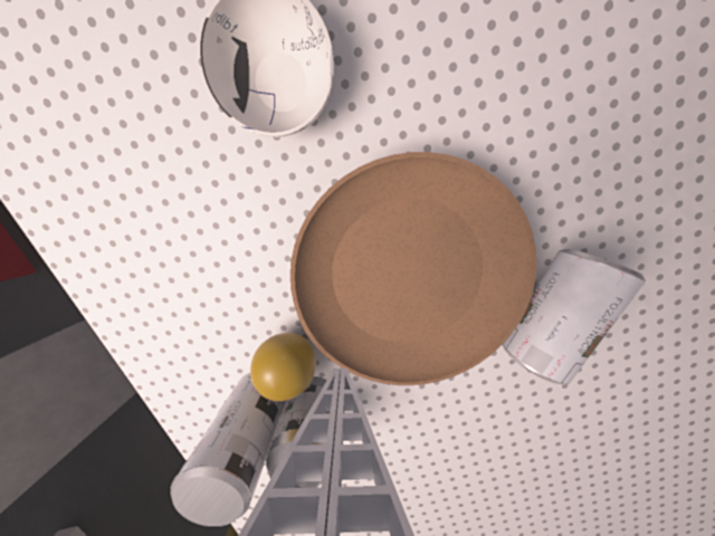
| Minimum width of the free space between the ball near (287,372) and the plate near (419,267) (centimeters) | 0.8 centimeters |
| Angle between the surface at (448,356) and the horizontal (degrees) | 36° |
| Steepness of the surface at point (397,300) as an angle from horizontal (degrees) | 0° |
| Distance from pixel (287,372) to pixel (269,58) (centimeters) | 28.5 centimeters |
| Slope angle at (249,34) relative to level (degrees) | 43° |
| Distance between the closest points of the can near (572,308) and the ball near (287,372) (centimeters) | 20.4 centimeters |
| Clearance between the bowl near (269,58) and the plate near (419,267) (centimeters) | 4.9 centimeters |
